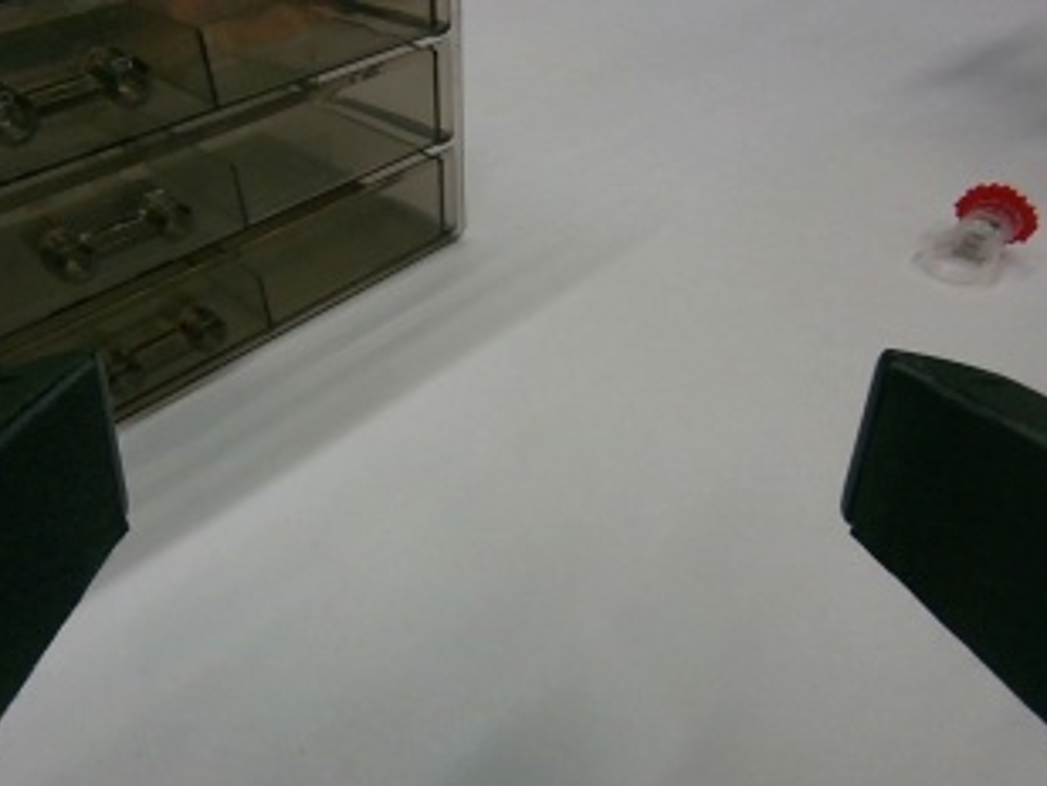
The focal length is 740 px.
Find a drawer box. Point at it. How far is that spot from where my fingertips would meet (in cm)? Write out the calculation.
Where the fingertips would meet: pixel (463, 375), depth ≈ 10.8 cm
Drawer box: pixel (49, 242), depth ≈ 16.7 cm
Forward = object depth - fingertip depth = 16.7 - 10.8 = 5.9 cm
Right of the fingertips ≈ -9.2 cm
Down from the fingertips ≈ -3.3 cm
Distance = √(forward² + right² + down²) = √(5.9² + (-9.2)² + (-3.3)²) = 11.4 cm
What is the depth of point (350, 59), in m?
0.200
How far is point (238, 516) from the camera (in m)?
0.179
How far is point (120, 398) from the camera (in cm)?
19.7
